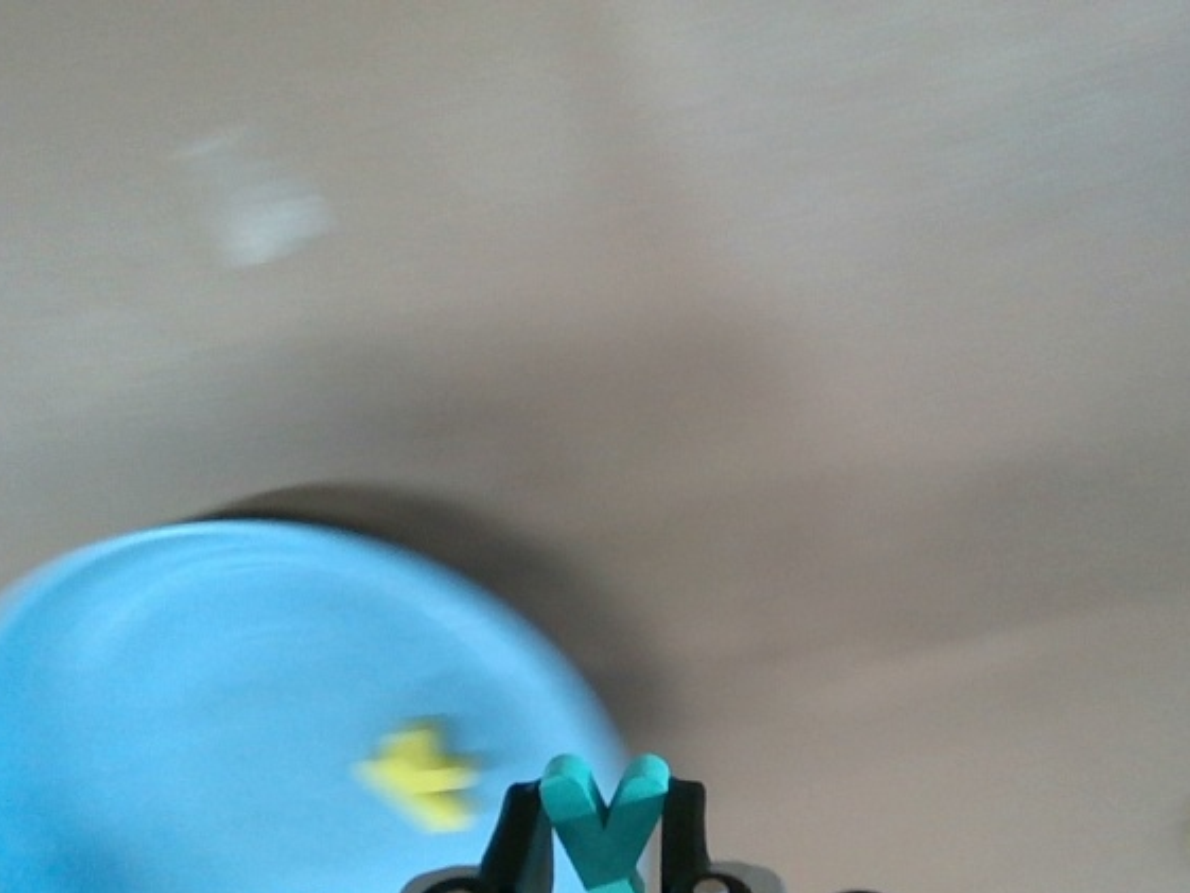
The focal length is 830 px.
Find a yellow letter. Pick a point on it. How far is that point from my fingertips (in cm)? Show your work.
Where the fingertips would meet: at (606, 829), depth ≈ 16.4 cm
Yellow letter: at (418, 773), depth ≈ 24.1 cm
Forward = object depth - fingertip depth = 24.1 - 16.4 = 7.7 cm
Right of the fingertips ≈ -6.0 cm
Down from the fingertips ≈ 1.3 cm
Distance = sqrt(forward^2 + right^2 + down^2) = sqrt(7.7^2 + (-6.0)^2 + 1.3^2) = 9.8 cm
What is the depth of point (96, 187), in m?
0.200
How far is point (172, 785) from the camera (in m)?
0.249
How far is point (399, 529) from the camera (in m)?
0.226
